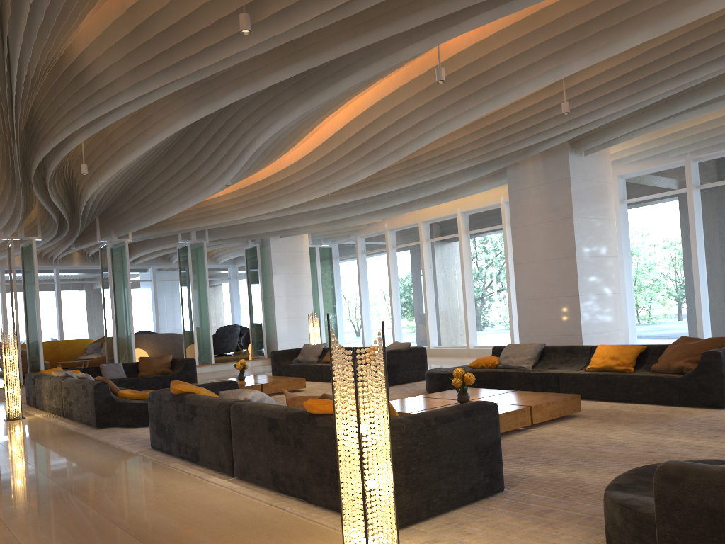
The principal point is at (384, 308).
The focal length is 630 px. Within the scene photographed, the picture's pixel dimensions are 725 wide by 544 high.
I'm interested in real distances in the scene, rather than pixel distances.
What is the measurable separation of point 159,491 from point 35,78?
14.4 ft

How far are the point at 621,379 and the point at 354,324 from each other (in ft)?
41.3

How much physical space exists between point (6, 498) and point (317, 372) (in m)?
7.04

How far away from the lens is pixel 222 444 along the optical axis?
4.86m

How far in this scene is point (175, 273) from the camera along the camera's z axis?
23459 millimetres

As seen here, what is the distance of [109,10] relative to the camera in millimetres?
5569

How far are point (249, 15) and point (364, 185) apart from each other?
7216 mm

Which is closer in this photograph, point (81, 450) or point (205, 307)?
point (81, 450)

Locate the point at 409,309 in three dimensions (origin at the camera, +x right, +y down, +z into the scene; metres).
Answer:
(0.69, 0.04, 17.05)

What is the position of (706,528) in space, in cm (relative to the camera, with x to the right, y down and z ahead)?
(104, 71, 202)

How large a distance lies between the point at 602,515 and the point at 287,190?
9990 mm

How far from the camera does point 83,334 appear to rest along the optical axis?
21.3 m

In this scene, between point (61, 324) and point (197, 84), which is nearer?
point (197, 84)

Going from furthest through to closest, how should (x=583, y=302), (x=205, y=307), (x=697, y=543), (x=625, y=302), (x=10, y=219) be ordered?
(x=205, y=307), (x=10, y=219), (x=625, y=302), (x=583, y=302), (x=697, y=543)

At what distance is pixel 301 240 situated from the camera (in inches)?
709

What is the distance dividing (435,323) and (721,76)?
980 centimetres

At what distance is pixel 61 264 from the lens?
2053 cm

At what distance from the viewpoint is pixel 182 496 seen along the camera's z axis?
4424 millimetres

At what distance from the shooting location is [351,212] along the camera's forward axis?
47.8 ft

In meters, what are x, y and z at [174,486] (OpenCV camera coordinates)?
(-1.57, 1.34, 4.70)

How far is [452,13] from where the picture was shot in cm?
531

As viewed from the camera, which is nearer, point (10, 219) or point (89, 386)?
point (89, 386)

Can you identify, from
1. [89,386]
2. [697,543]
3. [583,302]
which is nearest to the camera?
[697,543]
